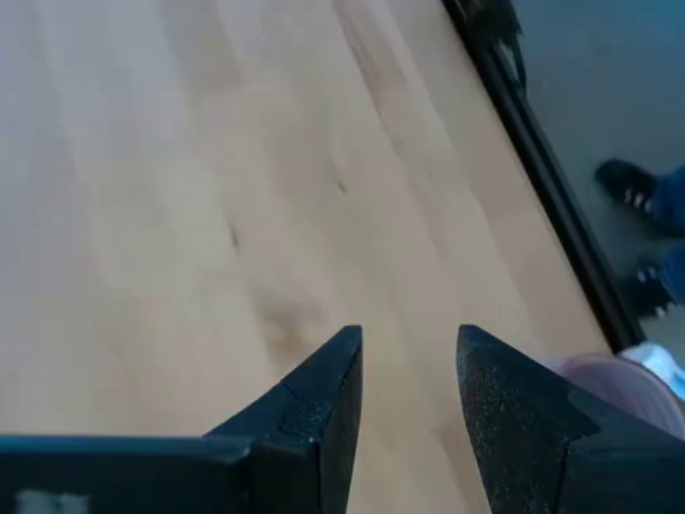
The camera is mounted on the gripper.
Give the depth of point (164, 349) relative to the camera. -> Looks like 12.8 in.
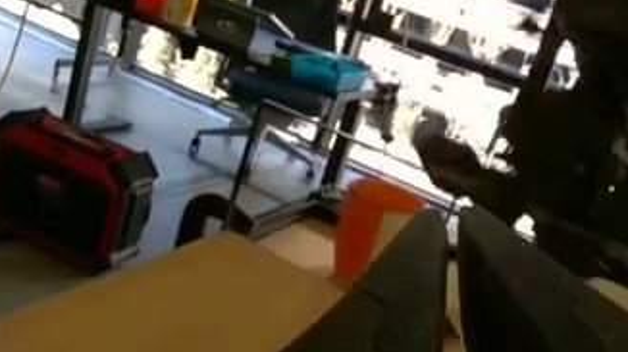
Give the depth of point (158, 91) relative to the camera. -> Looks like 161.8 in.
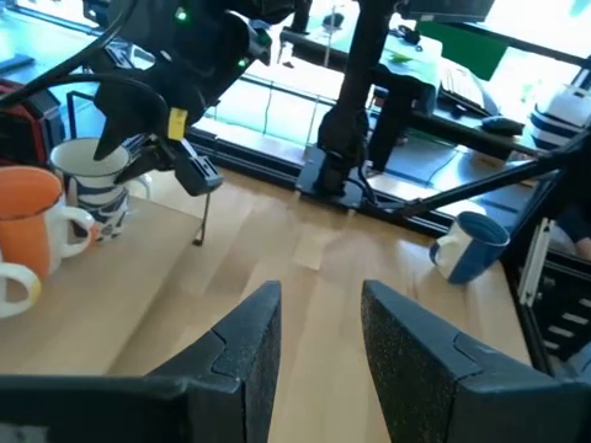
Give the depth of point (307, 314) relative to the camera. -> Looks like 21.4 in.
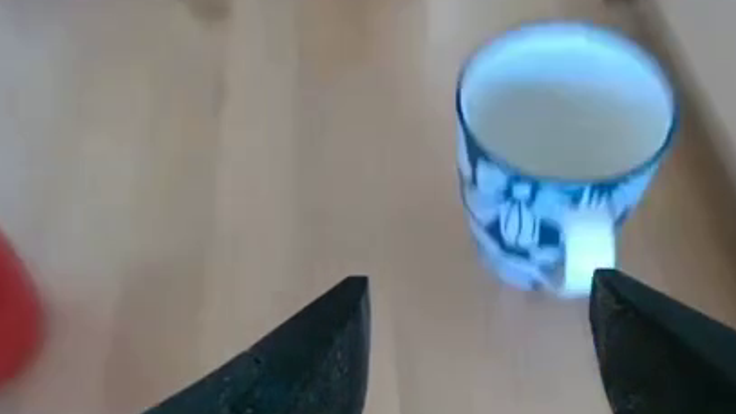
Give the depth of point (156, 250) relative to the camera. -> Looks like 13.0 in.
